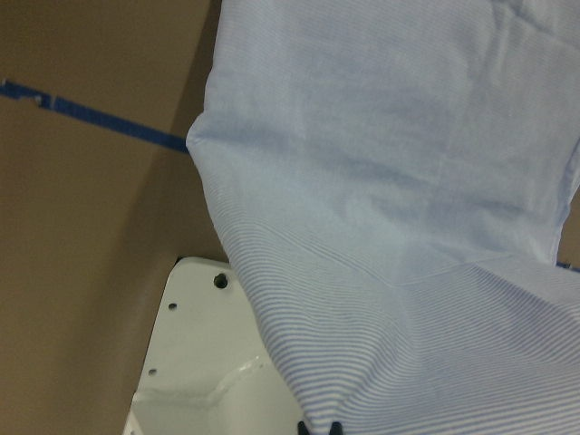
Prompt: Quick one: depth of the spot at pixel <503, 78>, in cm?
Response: It's about 35.7 centimetres away.

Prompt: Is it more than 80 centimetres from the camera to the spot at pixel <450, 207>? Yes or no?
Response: No.

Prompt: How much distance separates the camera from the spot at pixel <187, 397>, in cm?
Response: 36.6 centimetres from the camera.

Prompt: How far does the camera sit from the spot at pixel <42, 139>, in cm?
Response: Around 28.9 centimetres.

